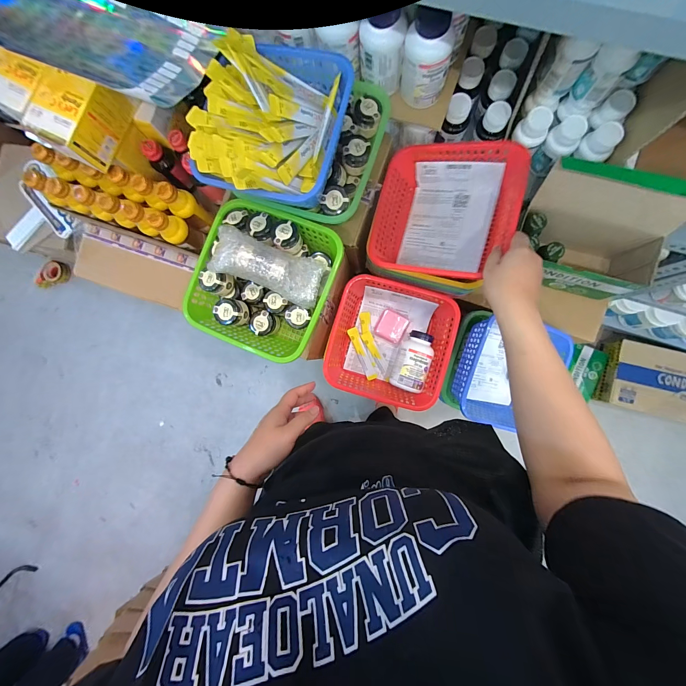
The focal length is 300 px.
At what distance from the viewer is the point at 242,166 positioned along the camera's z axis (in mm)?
355

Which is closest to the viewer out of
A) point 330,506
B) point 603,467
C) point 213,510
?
point 330,506

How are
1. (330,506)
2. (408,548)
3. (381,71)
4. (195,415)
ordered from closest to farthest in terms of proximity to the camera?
(408,548), (330,506), (381,71), (195,415)

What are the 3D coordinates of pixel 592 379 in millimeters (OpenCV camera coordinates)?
(945, 138, 1135)

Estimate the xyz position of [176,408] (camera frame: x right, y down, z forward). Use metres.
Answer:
(-0.788, 0.309, 1.421)

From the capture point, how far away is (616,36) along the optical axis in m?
0.353

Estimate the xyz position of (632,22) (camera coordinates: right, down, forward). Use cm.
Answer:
(32.3, -35.8, 33.4)

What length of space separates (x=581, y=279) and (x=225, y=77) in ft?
2.192

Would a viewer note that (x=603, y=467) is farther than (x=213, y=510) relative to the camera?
No

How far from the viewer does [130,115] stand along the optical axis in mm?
445

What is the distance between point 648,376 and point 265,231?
140.3 centimetres

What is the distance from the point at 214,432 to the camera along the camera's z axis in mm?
1370

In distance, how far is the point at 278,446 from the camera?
0.375 m

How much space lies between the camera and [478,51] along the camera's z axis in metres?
0.533

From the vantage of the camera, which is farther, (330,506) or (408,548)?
(330,506)

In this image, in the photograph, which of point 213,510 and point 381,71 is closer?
point 213,510

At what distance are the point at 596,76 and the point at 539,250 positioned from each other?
0.247 metres

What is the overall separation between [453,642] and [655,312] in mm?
1267

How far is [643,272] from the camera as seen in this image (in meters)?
0.544

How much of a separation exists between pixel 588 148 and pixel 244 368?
4.351 feet

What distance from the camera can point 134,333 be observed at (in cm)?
151.1

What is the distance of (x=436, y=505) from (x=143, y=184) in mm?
569

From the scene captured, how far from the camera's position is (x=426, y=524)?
208mm
